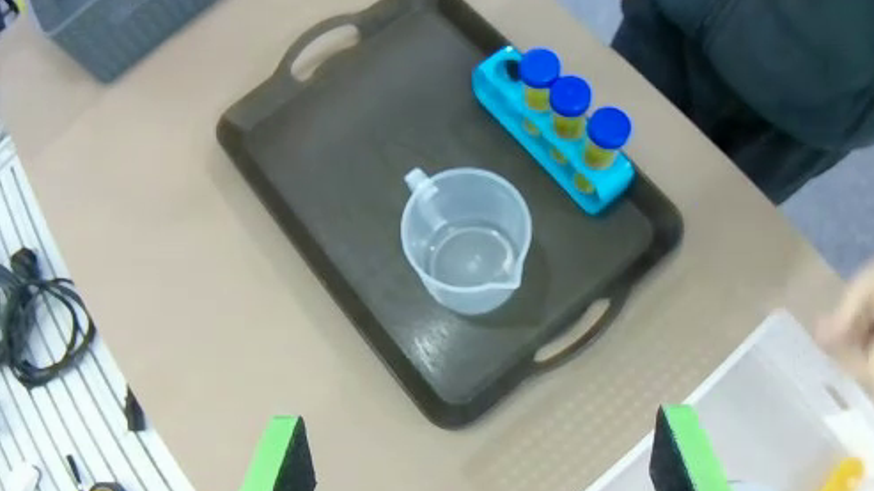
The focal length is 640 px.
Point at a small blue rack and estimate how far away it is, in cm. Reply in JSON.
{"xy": [500, 93], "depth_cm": 57.5}
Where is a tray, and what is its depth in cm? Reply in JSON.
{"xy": [327, 142], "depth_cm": 62.4}
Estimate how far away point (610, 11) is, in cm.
171.5
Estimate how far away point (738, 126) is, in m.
0.73
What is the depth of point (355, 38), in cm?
66.2
